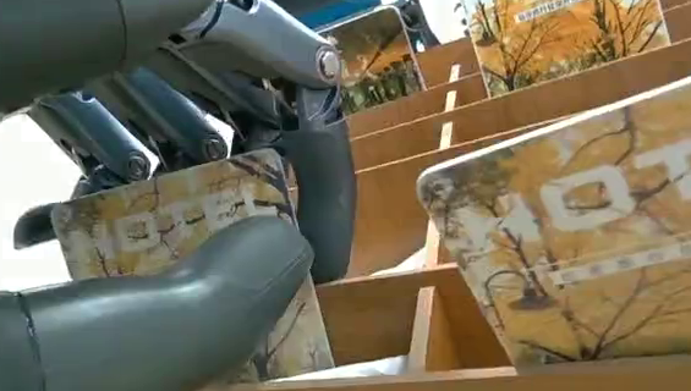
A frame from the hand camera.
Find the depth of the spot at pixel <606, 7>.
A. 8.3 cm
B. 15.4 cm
B
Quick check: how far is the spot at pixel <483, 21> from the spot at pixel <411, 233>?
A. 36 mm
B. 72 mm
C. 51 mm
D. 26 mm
B
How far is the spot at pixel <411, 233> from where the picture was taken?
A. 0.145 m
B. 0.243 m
A
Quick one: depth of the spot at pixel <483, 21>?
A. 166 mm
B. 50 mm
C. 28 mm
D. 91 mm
A
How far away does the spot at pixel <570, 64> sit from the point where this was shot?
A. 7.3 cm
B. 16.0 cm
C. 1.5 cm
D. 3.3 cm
B
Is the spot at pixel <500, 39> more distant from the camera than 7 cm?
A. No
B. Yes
B
